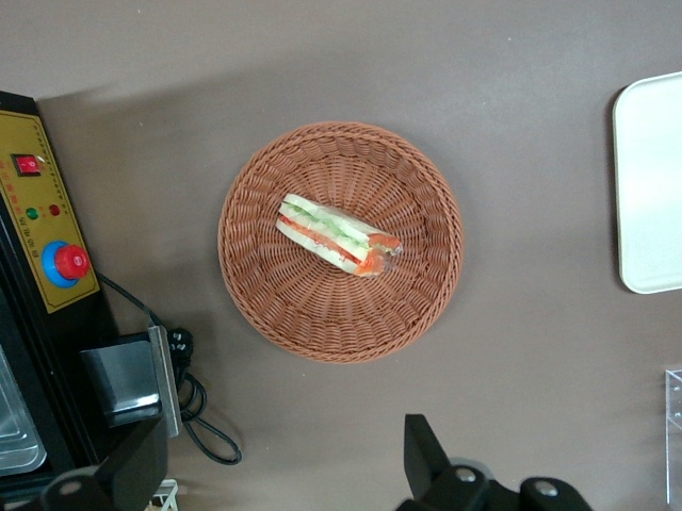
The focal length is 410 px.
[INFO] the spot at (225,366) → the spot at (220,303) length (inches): 3.7
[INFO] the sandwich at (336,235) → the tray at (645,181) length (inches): 15.6
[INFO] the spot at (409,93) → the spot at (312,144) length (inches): 5.4
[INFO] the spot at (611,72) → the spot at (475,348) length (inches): 15.0
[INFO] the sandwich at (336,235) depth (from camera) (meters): 0.444
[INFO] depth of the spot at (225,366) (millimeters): 594
